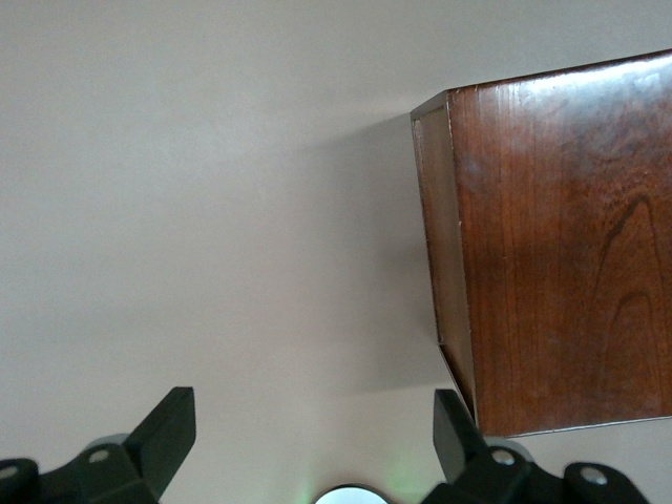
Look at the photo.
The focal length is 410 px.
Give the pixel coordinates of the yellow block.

I don't see any yellow block in this image.

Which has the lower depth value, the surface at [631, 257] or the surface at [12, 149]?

The surface at [631, 257], I think.

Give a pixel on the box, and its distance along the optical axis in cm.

[555, 253], 36.5 centimeters

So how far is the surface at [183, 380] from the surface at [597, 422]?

Close to 57.0 centimeters.

